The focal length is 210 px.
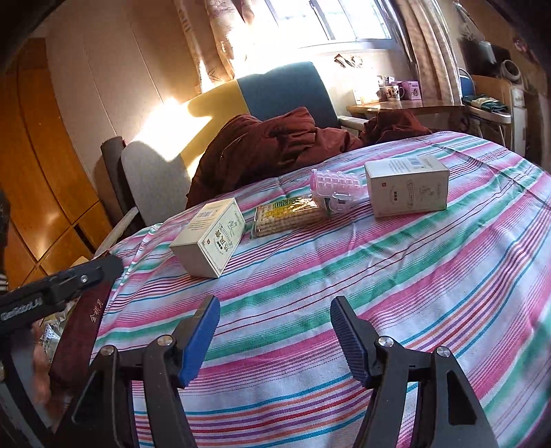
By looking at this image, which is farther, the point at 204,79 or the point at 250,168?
the point at 204,79

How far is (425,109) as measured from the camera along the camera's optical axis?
597 millimetres

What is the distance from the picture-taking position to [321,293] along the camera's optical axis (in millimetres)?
172

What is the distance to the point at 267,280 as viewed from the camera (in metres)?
0.207

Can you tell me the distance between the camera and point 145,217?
1.011 meters

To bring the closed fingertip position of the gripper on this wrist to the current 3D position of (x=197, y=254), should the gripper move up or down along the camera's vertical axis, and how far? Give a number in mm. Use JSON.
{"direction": "up", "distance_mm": 24}

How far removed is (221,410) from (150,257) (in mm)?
291

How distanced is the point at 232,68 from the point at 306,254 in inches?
43.57

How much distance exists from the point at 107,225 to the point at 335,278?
165.0 centimetres

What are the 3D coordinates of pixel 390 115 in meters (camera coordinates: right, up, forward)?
(0.294, 0.322, 0.411)

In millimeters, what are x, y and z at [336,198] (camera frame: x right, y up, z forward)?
(76, 54, 247)

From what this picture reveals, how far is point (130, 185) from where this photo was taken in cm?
94.0

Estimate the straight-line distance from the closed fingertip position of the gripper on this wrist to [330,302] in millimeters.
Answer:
55

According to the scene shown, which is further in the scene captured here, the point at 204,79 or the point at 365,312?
the point at 204,79

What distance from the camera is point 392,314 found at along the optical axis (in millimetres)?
129

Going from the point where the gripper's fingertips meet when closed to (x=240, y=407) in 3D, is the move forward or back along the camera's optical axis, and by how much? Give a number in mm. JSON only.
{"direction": "back", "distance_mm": 20}

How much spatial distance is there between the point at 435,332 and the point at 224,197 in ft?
1.384

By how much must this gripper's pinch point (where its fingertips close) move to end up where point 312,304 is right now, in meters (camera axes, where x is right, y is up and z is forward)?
(0.029, -0.014, 0.036)

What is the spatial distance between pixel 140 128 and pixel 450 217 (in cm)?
149.1

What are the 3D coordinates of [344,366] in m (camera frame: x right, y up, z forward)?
(0.045, -0.080, 0.114)

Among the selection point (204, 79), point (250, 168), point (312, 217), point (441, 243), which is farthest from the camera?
point (204, 79)

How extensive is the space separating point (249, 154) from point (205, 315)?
34.2 cm

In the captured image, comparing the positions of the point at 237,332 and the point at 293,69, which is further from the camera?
the point at 293,69

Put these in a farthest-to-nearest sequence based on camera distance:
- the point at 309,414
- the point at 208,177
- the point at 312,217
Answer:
1. the point at 208,177
2. the point at 312,217
3. the point at 309,414

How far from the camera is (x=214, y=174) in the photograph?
45.4 centimetres

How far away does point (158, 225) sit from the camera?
0.478 meters

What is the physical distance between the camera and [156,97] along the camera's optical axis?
905 mm
